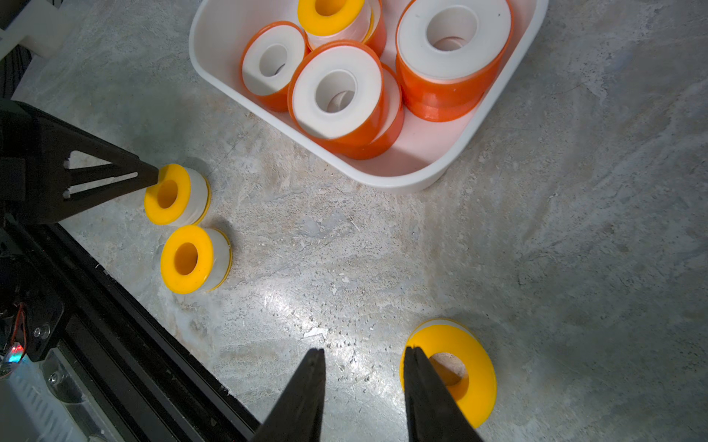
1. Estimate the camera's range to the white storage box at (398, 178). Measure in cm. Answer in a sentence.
I'd say 13.9 centimetres.
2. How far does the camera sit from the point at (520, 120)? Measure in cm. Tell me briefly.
Depth: 18.5 centimetres.
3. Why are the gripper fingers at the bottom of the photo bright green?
They aren't green; the gripper fingers at the bottom are black.
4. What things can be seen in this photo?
Yellow-and-white spools, orange-and-white spools, a white bin, black gripper fingers, a grey surface, black robot parts
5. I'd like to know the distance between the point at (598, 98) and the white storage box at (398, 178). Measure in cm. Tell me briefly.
16.3 centimetres
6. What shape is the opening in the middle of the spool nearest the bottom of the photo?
The opening is round.
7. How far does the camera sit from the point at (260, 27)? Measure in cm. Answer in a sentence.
Its depth is about 25.4 centimetres.
